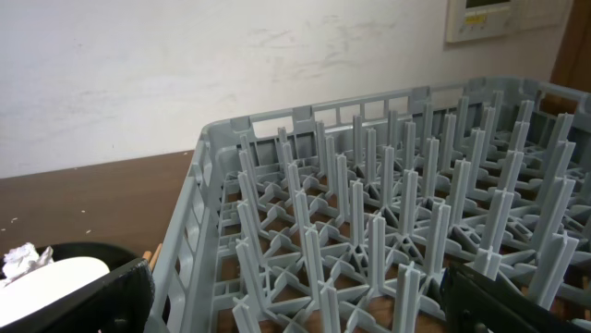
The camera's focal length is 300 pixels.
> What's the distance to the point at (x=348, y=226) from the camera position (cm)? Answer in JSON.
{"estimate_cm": 35.2}
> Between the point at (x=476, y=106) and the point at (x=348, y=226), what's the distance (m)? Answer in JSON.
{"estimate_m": 0.321}
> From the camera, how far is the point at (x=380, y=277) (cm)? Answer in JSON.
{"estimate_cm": 26.4}
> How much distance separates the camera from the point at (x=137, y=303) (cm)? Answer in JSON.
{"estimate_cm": 8.6}
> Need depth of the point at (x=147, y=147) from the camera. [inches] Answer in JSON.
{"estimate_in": 24.6}
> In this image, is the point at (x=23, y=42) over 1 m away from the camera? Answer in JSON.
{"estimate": false}
